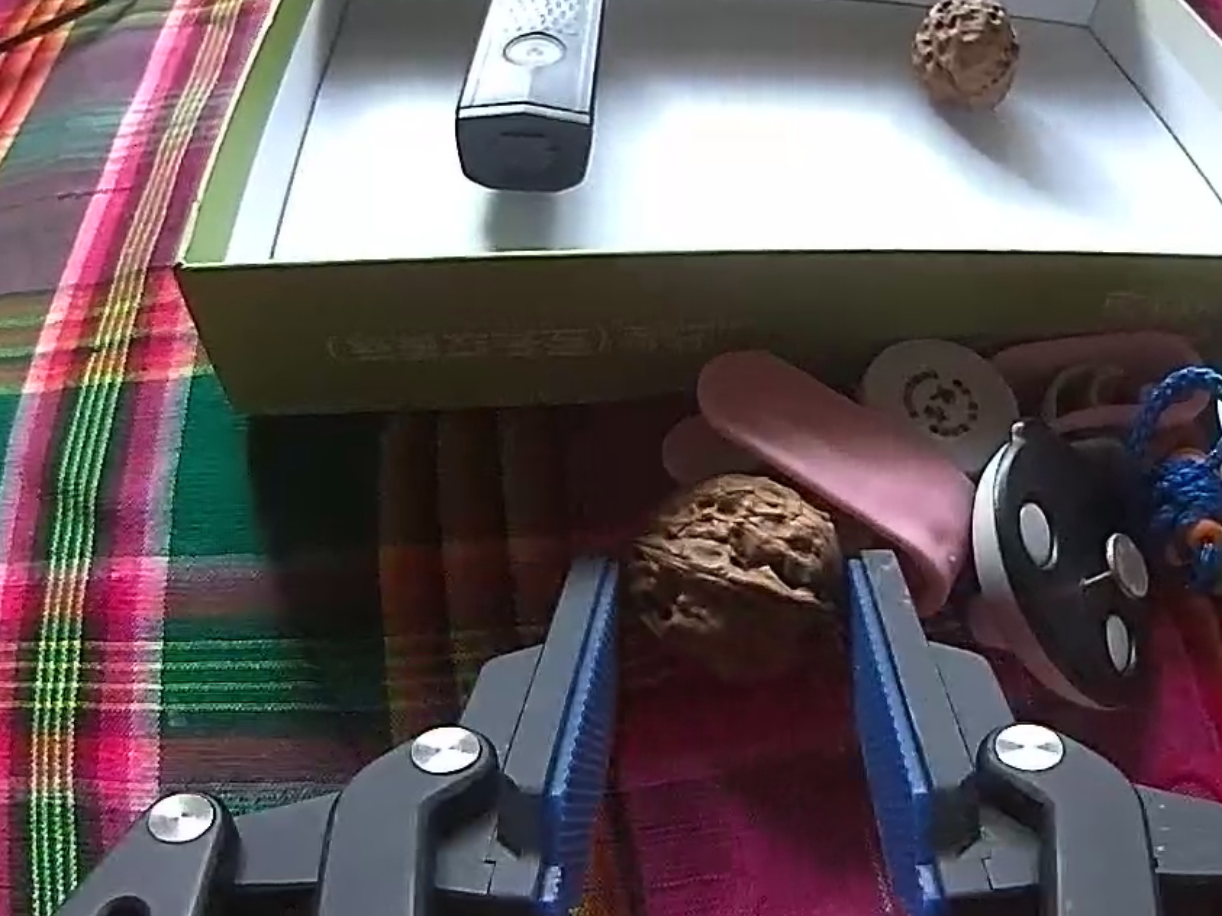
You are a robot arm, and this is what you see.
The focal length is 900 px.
Q: Determine the physical width of the walnut at (735, 565). Report lengths in centimeters.
A: 2.7 centimetres.
